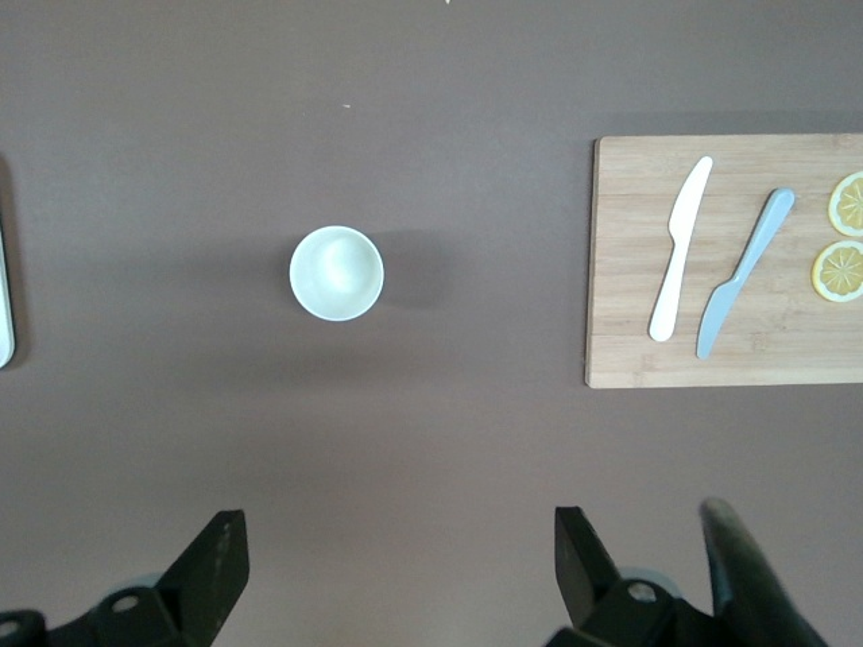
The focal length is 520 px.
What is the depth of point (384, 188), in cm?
48.6
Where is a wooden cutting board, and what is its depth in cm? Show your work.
Position in the image: (784, 336)
Opposite edges: (724, 136), (724, 384)
Apparent size = 384 - 136 = 248 px
Actual size ≈ 23.6 cm
Depth = focal length × actual size / apparent size = 520 × 23.6 / 248 = 49.5 cm
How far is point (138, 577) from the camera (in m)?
0.559
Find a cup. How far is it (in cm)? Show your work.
Position in the image: (337, 266)
Opposite edges: (289, 272), (383, 272)
Apparent size = 383 - 289 = 94 px
Actual size ≈ 8.1 cm
Depth = focal length × actual size / apparent size = 520 × 8.1 / 94 = 44.8 cm
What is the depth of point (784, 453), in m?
0.542
